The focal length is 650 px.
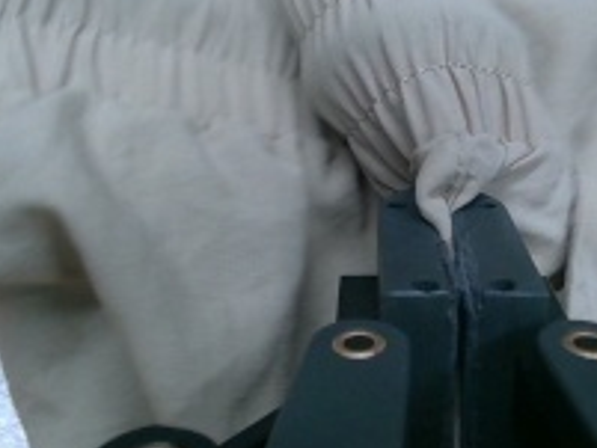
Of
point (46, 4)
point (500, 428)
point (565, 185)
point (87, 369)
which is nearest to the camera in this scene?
point (500, 428)

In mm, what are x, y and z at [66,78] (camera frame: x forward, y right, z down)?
(130, -44, -28)

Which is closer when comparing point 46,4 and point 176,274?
point 176,274

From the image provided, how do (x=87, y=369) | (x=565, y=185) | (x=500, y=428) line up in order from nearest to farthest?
(x=500, y=428), (x=87, y=369), (x=565, y=185)

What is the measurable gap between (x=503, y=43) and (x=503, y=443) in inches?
3.06

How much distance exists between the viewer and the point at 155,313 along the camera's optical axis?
0.317ft

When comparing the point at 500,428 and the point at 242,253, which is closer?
the point at 500,428

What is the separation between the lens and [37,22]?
0.137 meters

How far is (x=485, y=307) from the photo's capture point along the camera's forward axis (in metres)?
0.077

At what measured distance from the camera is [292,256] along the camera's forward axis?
0.349 feet

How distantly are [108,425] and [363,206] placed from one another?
0.058m

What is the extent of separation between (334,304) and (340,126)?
0.109ft

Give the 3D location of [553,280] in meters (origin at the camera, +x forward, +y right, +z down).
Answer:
(0.115, 0.047, 0.010)

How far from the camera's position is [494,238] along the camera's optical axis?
0.089 metres

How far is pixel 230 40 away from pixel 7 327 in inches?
2.98

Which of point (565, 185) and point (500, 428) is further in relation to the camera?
point (565, 185)

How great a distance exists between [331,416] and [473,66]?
77 millimetres

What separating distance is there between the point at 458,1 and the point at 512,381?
0.077m

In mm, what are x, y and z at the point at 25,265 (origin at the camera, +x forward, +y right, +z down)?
(101, -40, 6)

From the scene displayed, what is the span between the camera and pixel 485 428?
78 millimetres

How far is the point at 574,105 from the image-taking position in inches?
5.64

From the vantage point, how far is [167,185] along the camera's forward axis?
10.9 centimetres

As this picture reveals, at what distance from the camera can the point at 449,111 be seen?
10.6 centimetres
